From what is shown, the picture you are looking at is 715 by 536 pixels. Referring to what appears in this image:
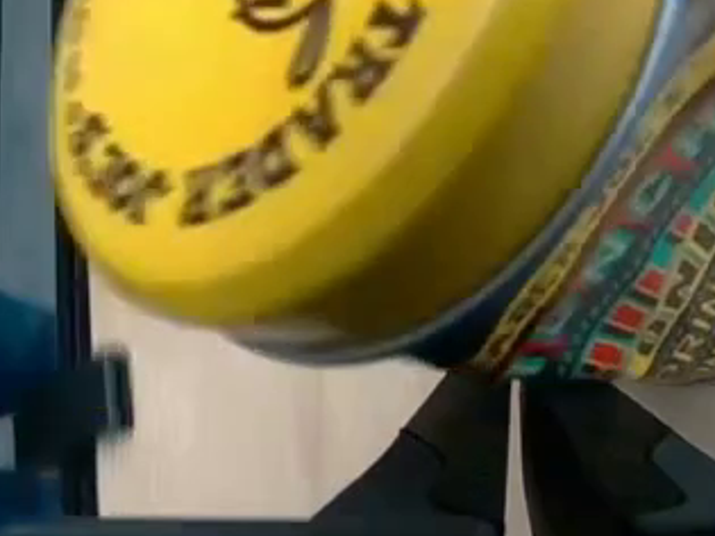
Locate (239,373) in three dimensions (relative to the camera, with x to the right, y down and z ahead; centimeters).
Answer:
(-3.0, 2.7, 19.6)

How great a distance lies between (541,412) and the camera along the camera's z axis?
0.08 m

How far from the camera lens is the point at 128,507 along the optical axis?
0.21 meters

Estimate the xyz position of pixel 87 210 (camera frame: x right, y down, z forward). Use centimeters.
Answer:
(-2.2, -0.5, 6.3)

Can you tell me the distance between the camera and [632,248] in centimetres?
7.1

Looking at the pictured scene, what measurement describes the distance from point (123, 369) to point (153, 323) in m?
0.02

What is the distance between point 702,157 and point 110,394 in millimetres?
193

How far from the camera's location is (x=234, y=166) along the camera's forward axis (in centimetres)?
5.5

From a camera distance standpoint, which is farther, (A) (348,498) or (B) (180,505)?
(B) (180,505)

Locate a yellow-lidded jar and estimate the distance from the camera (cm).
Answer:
(436,96), 4.8 cm

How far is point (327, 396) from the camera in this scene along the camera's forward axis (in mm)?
176

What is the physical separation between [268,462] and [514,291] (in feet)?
0.44

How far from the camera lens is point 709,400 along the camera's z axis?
0.400ft

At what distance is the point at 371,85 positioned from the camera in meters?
0.05

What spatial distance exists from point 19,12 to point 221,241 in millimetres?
2418

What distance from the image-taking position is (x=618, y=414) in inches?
2.96

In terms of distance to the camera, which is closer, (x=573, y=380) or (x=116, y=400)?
(x=573, y=380)

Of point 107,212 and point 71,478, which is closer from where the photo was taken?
point 107,212
